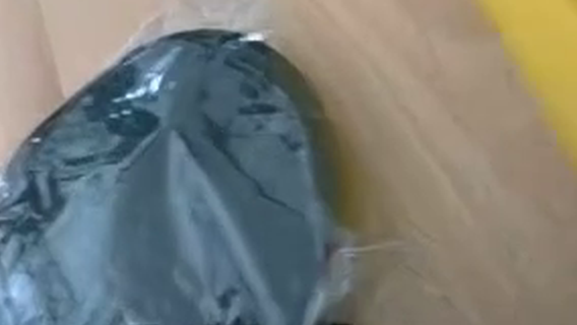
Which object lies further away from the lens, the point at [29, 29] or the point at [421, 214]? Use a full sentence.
When the point at [29, 29] and the point at [421, 214] are compared by camera distance, the farther is the point at [29, 29].
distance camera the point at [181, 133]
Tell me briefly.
The point at [181, 133] is at a depth of 4.8 inches.
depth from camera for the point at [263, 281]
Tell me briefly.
The scene depth at the point at [263, 281] is 4.2 inches.
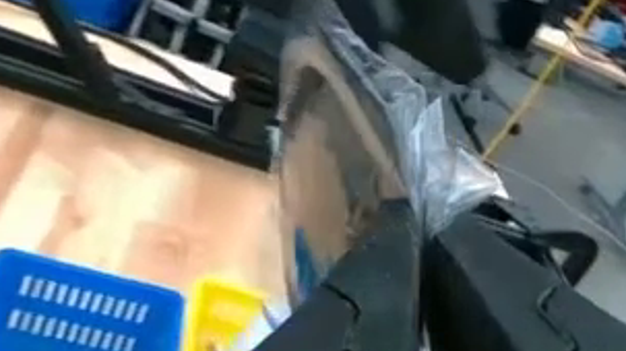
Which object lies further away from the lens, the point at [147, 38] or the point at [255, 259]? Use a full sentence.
When the point at [147, 38] and the point at [255, 259] are compared by camera distance, the farther is the point at [147, 38].
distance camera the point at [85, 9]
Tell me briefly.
The point at [85, 9] is at a depth of 83.6 inches.
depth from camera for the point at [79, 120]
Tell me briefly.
The scene depth at the point at [79, 120] is 24.7 inches.
